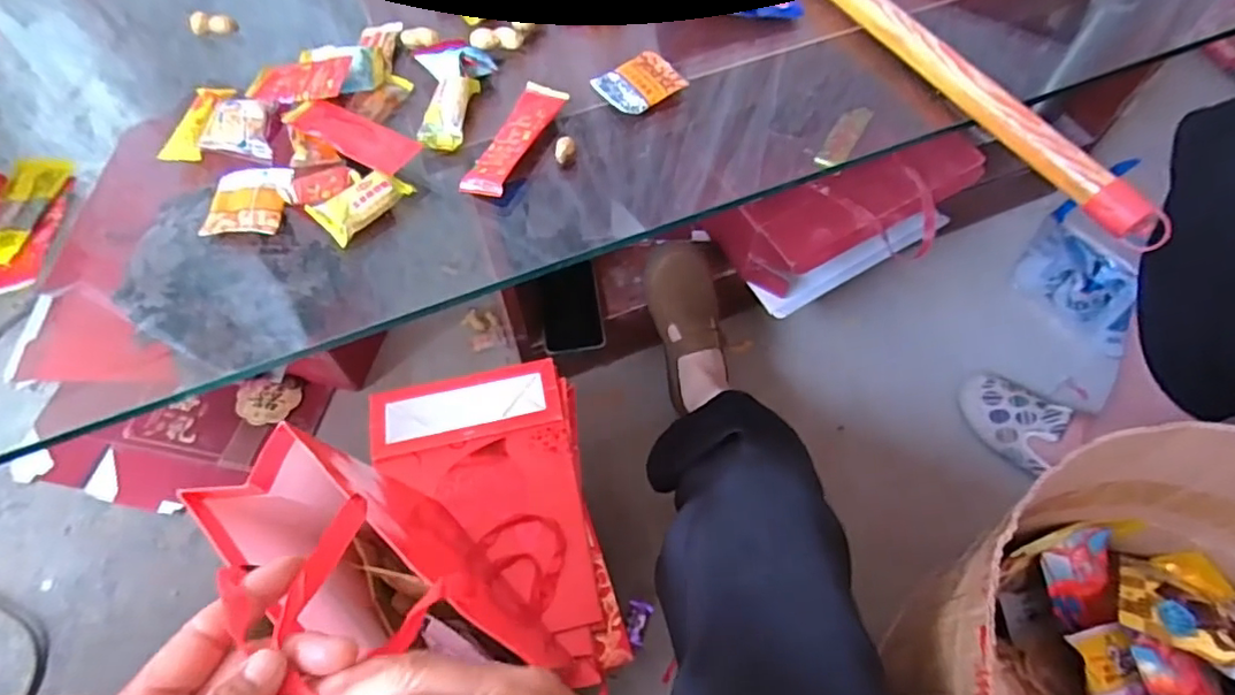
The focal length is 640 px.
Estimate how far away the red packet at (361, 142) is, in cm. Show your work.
Opposite edges: (293, 110), (409, 162)
True span ~ 9.0 cm
Apparent span = sqrt((409 - 293)**2 + (162 - 110)**2) = 127 px
Depth = focal length * true span / apparent span = 640 * 9.0 / 127 = 45.4 cm
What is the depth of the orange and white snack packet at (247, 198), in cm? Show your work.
Opposite edges: (211, 200), (295, 200)
True span ~ 5.8 cm
Apparent span = 295 - 211 = 84 px
Depth = focal length * true span / apparent span = 640 * 5.8 / 84 = 44.2 cm
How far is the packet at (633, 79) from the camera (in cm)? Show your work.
Opposite edges: (606, 102), (671, 65)
True span ~ 5.8 cm
Apparent span = sqrt((671 - 606)**2 + (102 - 65)**2) = 75 px
Depth = focal length * true span / apparent span = 640 * 5.8 / 75 = 49.5 cm
